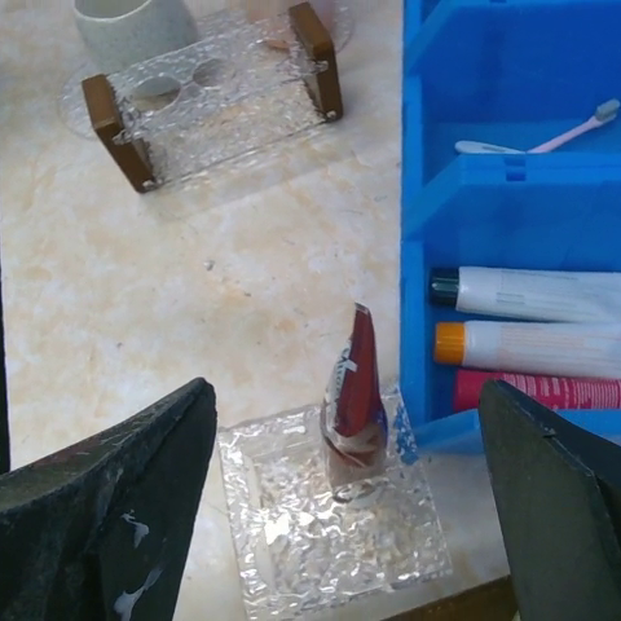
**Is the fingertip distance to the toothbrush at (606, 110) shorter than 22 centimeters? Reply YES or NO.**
NO

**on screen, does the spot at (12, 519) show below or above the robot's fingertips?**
below

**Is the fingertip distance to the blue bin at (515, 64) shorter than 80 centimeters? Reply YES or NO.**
YES

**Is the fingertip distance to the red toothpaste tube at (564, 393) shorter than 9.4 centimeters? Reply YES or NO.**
NO

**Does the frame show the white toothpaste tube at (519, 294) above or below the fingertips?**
above

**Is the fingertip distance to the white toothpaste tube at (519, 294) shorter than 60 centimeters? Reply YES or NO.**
YES

